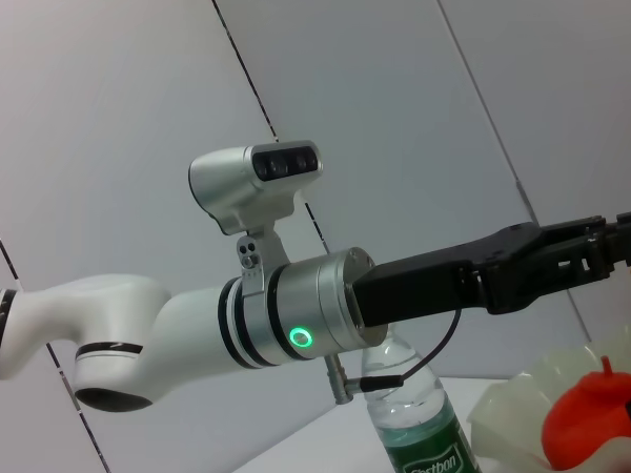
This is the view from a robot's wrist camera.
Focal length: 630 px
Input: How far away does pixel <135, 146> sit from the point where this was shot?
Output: 885mm
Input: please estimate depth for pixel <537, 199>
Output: 604mm
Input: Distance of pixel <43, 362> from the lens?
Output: 803mm
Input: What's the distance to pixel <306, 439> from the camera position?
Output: 848mm
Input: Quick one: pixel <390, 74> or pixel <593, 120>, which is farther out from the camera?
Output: pixel <390, 74>
